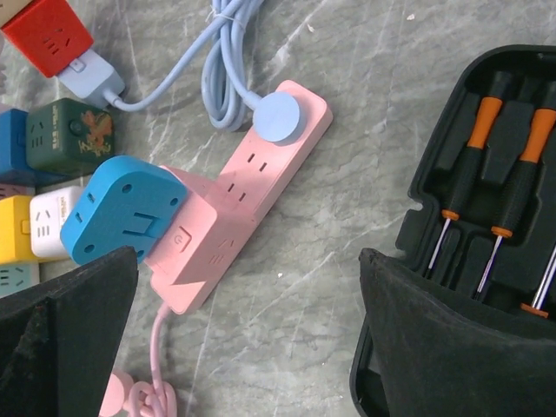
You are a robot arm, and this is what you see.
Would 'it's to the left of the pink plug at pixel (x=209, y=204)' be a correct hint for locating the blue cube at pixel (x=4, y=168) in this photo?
yes

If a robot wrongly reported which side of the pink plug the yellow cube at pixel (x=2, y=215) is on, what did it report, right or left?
right

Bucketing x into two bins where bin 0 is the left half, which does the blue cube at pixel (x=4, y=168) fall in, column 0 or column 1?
column 0

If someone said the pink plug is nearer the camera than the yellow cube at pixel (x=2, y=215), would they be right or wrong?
right

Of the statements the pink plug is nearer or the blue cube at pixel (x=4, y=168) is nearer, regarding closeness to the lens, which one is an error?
the blue cube is nearer

